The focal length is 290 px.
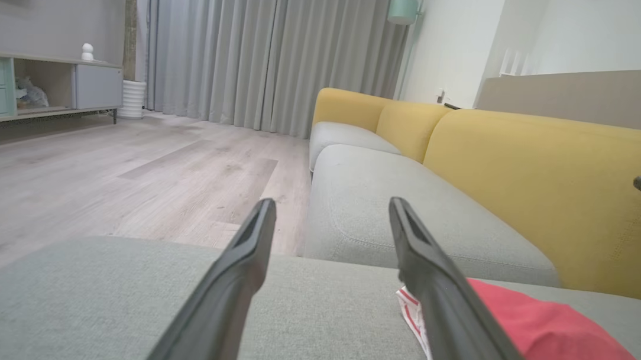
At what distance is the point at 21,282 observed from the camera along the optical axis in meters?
0.284

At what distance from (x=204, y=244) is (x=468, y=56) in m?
1.986

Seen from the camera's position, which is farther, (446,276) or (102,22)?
(102,22)

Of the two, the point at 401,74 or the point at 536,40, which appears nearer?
the point at 536,40

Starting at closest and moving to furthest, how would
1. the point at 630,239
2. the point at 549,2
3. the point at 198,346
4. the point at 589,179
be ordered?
the point at 198,346 → the point at 630,239 → the point at 589,179 → the point at 549,2

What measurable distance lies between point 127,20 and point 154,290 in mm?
3237

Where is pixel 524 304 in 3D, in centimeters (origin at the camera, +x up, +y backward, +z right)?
(-12.4, -27.2, 20.1)

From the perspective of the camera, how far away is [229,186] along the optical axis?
1636 millimetres

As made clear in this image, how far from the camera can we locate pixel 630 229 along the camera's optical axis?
56.7cm

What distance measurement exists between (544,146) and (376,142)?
118.8cm

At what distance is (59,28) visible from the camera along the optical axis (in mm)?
2163

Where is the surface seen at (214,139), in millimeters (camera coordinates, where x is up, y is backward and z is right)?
(380, -2708, -983)

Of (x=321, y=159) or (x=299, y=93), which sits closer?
(x=321, y=159)

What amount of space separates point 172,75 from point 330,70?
1.870 m

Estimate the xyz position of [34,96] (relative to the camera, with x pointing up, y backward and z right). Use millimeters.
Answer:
(551, -1877, -1886)

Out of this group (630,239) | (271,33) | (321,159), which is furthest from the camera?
(271,33)

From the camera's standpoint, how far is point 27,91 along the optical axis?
1830 millimetres

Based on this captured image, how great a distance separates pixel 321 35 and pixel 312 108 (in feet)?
2.767

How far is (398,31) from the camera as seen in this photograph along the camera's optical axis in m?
3.401

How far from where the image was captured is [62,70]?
1.968 meters

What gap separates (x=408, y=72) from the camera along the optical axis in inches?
123.60

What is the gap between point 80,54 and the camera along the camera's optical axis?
7.927 feet

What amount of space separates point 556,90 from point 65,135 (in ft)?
9.354
